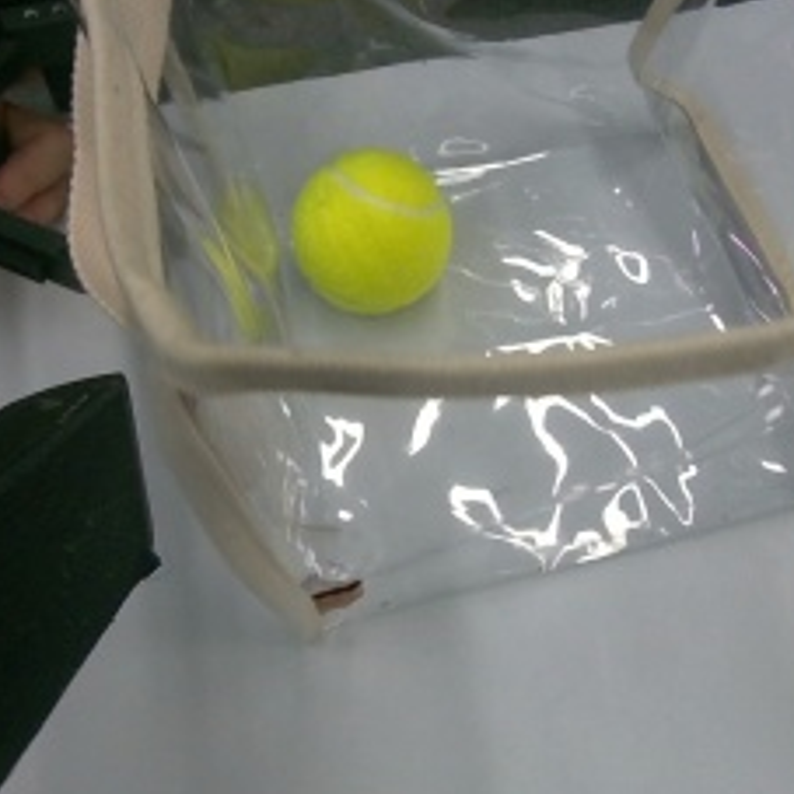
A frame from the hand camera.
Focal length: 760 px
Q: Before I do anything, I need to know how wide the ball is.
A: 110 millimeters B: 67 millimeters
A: B
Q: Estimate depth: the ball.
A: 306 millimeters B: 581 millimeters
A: A
